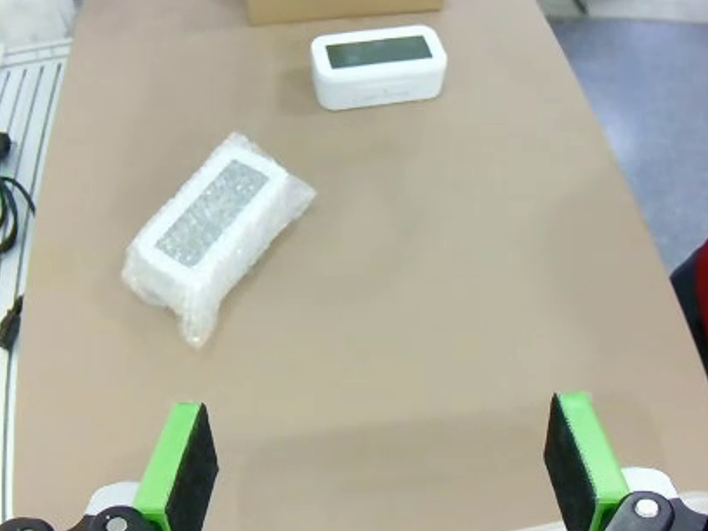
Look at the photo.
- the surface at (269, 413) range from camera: 48.1 cm.
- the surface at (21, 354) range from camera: 49.6 cm.
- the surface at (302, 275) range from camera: 54.5 cm.
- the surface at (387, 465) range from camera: 46.3 cm.
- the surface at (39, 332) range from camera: 50.8 cm.
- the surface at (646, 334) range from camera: 52.2 cm.
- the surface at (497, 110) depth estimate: 65.2 cm.
